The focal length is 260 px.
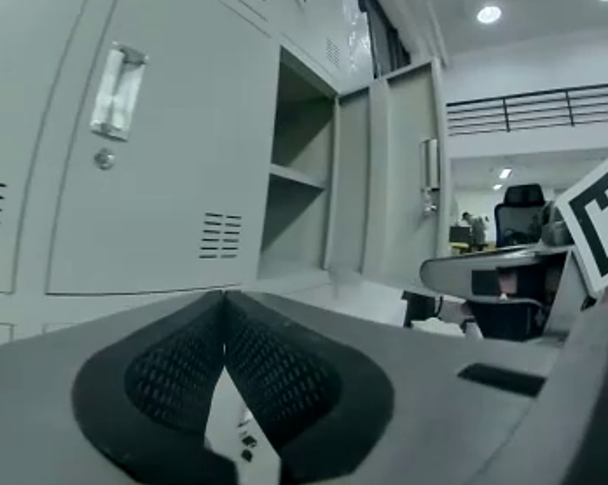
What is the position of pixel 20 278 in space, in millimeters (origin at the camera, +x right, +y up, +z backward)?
(-246, -54, -158)

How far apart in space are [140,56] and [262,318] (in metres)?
0.30

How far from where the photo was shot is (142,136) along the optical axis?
23.2cm

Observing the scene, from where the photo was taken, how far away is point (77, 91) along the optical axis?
161 millimetres

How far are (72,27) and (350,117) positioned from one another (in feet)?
1.93

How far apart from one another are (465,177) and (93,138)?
7.84 metres

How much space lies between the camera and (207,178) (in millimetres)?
317

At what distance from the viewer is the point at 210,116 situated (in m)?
0.30

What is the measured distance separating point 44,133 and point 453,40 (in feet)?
27.33

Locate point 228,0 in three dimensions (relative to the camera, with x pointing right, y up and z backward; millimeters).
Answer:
(-94, 369, -285)

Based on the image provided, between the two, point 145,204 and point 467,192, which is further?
point 467,192

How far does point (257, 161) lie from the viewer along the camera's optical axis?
0.39 m

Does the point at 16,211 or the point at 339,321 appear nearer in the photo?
the point at 339,321

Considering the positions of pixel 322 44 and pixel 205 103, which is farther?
pixel 322 44

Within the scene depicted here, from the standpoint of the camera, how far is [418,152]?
0.49 metres

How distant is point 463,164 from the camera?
6.59m

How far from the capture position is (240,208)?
37.7 cm

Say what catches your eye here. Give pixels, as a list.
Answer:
- open locker [297,185]
